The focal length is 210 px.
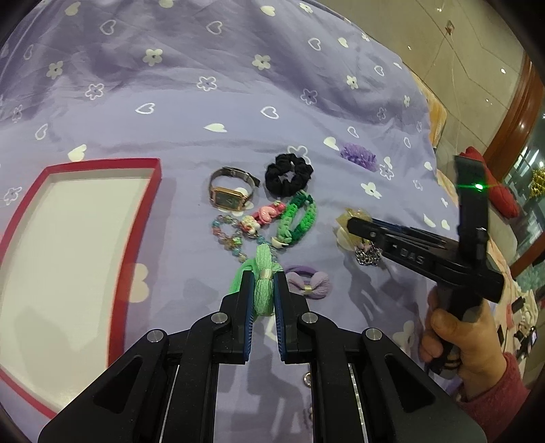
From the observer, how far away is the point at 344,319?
17.7cm

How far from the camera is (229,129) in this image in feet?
1.049

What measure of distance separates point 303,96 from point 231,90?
178 mm

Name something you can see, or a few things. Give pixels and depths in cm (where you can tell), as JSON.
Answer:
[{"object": "red sleeve", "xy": [502, 398]}, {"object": "bead bracelet", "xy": [225, 235]}, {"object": "green braided bracelet", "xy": [296, 218]}, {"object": "light green hair tie", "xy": [264, 259]}, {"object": "purple bow tie", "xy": [307, 281]}, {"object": "black scrunchie", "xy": [289, 174], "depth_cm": 27.2}]

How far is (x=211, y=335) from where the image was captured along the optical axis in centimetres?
7.0

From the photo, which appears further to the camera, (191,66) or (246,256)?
(191,66)

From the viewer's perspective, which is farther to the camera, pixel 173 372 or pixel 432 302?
pixel 432 302

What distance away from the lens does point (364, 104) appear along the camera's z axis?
465 millimetres

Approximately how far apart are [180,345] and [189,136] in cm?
29.6

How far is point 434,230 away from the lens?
0.318m

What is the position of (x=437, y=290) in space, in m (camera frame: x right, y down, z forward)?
(0.165, 0.062, 0.140)

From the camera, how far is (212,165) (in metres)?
0.268

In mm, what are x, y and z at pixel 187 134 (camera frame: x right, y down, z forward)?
(-116, -138, 290)

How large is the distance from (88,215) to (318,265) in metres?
0.270

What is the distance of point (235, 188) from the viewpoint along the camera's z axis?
0.255 meters

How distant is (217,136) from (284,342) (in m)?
0.302

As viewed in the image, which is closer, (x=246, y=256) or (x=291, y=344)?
(x=291, y=344)

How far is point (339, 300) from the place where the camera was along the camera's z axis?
0.635ft
